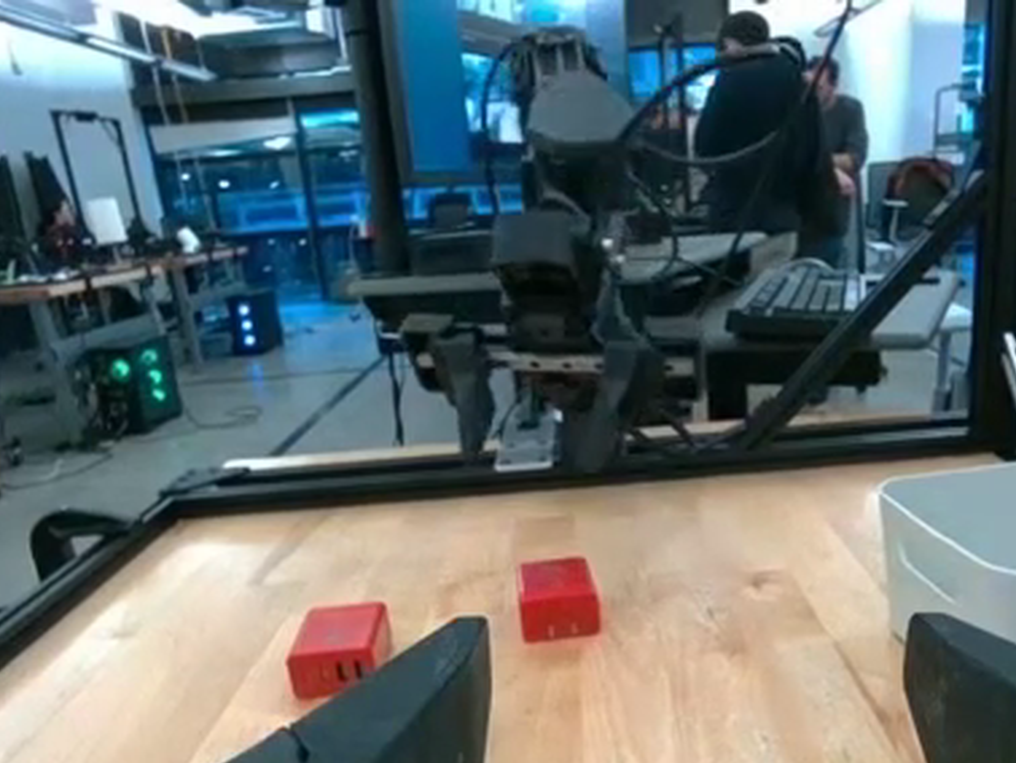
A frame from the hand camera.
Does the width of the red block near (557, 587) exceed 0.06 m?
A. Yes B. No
B
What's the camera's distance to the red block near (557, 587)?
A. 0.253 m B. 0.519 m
B
